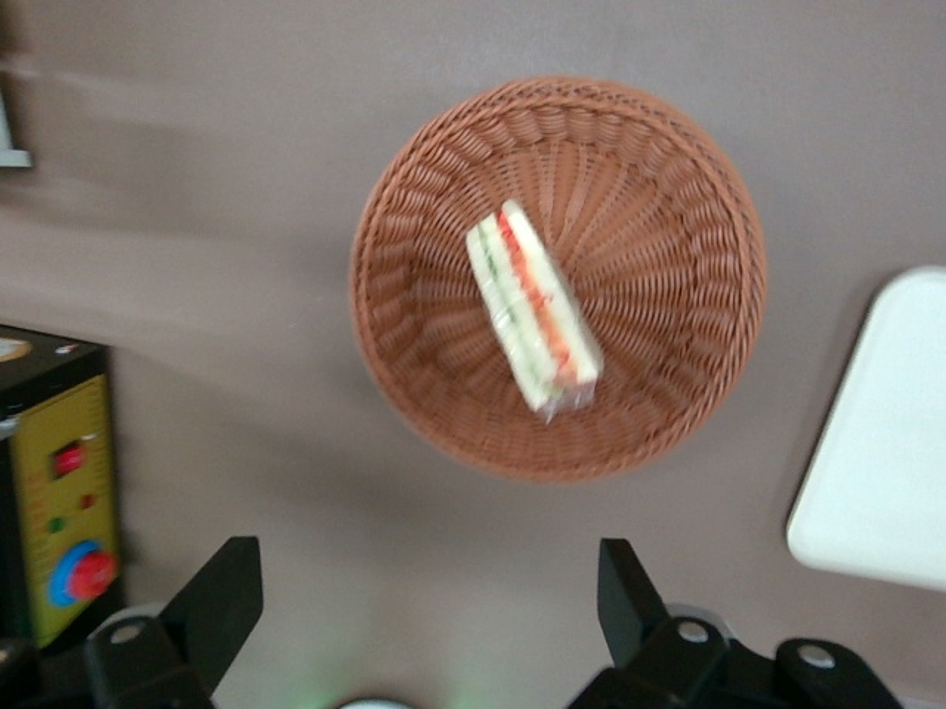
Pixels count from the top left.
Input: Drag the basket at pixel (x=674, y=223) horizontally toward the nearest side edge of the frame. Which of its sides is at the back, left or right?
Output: Left
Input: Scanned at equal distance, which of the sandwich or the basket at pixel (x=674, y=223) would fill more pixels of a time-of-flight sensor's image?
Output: The basket
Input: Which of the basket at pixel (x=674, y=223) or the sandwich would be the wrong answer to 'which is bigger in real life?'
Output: The sandwich
